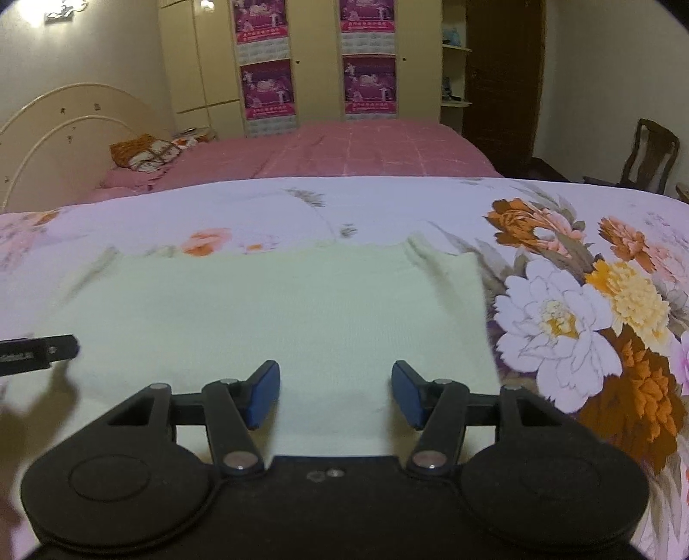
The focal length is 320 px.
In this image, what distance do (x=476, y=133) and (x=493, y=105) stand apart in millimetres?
347

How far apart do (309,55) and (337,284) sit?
2350 millimetres

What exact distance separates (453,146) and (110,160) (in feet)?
6.075

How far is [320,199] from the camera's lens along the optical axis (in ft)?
1.210

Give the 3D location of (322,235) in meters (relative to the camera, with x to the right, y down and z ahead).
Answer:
(-0.013, -0.056, 0.312)

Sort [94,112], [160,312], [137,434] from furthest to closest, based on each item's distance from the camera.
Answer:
1. [94,112]
2. [160,312]
3. [137,434]

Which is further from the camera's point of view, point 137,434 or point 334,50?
point 334,50

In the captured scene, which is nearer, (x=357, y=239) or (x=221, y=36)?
(x=357, y=239)

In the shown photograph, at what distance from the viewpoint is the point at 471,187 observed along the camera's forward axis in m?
0.382

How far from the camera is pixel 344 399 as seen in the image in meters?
0.171

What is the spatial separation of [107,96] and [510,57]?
3.207m

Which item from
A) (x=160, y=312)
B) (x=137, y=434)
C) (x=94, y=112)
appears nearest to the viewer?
(x=137, y=434)

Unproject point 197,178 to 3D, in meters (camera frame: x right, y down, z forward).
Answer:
(-0.663, -0.548, 1.361)

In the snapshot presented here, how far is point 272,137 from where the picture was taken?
1755 mm

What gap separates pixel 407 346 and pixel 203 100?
8.651 ft

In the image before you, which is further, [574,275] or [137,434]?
[574,275]

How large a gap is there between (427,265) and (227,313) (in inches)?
6.31

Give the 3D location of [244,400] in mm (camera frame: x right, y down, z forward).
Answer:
(-30, 35, 97)

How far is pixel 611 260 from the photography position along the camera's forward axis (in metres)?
0.255

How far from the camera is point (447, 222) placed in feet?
1.053

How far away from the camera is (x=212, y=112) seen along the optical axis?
2.110m

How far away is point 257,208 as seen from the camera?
36.3cm

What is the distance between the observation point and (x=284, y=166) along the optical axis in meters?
1.193
